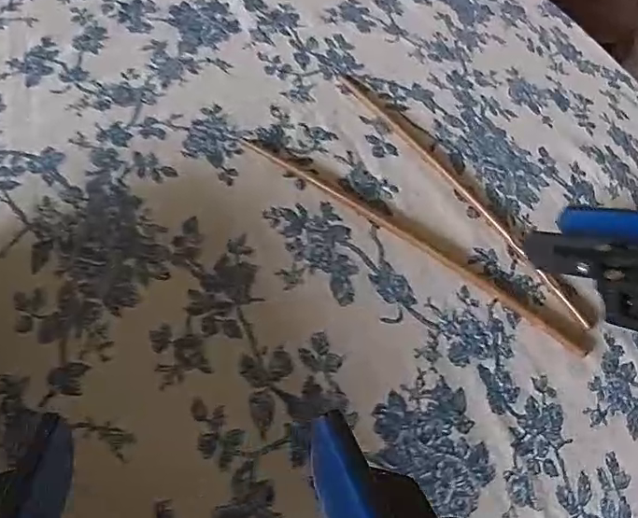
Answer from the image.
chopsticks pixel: (402, 226)
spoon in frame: 0
